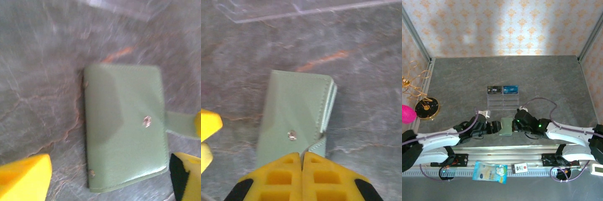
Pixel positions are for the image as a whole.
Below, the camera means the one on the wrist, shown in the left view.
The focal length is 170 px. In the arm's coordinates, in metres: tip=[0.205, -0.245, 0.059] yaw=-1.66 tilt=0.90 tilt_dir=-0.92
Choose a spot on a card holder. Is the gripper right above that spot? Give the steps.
Card holder: at (122, 126)
Spot straight below the gripper: (68, 150)
Offset right in the picture ≈ 0.039 m
Offset up in the picture ≈ 0.018 m
Picture right, in the arm's axes = (cos(yaw), sin(yaw)) = (cos(-1.66), sin(-1.66)) = (-0.089, -0.996)
Picture up, in the arm's axes = (-sin(yaw), cos(yaw)) = (0.996, -0.089)
Move = offset right · picture right + offset up · picture up = 0.039 · (-0.089, -0.996) + 0.018 · (0.996, -0.089) = (0.014, -0.040) m
Goal = tip + move = (0.205, -0.245) + (0.014, -0.040) = (0.219, -0.285) m
Length of the move = √(0.014² + (-0.040)²) = 0.042 m
Lined up (within 0.02 m)? 0.042 ≥ 0.02, so no
